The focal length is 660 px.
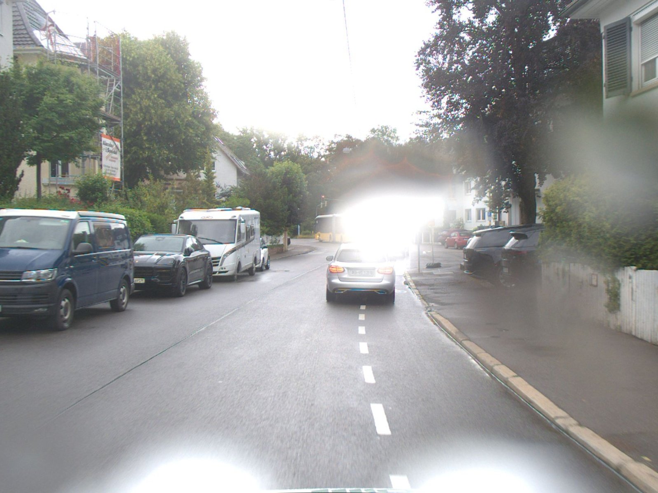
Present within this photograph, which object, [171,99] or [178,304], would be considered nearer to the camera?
[178,304]

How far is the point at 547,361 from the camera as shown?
8200 millimetres

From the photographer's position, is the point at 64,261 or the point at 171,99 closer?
the point at 64,261

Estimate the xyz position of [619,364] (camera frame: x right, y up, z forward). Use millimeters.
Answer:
(3447, -1333, 7879)

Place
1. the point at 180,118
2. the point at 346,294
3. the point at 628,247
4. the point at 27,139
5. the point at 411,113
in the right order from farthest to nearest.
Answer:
1. the point at 180,118
2. the point at 411,113
3. the point at 27,139
4. the point at 346,294
5. the point at 628,247

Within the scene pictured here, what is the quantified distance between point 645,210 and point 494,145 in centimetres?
965

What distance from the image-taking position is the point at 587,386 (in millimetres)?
6751

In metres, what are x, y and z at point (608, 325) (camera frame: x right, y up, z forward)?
(4.71, -1.26, 11.22)

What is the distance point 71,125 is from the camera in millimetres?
21264

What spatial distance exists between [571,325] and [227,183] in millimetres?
53278

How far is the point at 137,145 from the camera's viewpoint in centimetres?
4073

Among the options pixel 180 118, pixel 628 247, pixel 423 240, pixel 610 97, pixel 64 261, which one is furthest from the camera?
pixel 423 240

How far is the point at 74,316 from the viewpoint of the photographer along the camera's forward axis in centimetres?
1156

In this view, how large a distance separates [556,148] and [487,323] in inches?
394

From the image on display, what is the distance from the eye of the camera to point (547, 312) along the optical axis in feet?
44.5

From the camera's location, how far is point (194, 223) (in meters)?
24.5

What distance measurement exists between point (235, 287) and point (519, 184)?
931 cm

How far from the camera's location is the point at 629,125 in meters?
14.0

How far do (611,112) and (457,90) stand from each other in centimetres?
612

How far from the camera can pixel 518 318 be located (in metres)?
12.6

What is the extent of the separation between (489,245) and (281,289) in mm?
6441

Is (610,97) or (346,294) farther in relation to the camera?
(346,294)

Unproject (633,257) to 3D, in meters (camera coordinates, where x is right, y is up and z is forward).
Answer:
(4.75, -0.17, 10.35)
